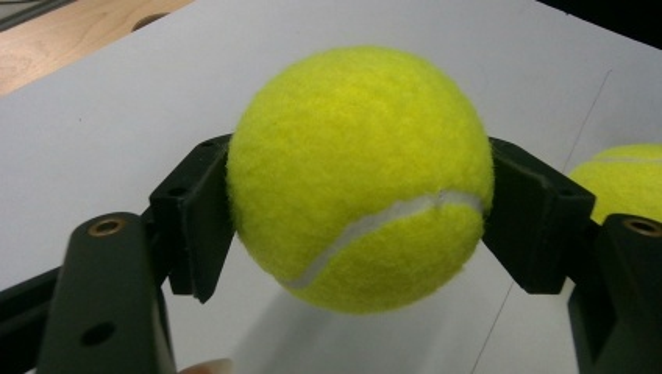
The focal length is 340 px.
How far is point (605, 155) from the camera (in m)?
0.160
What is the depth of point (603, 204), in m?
0.145
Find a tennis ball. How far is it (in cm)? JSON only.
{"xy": [359, 156], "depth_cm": 6.7}
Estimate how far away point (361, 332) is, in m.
0.152
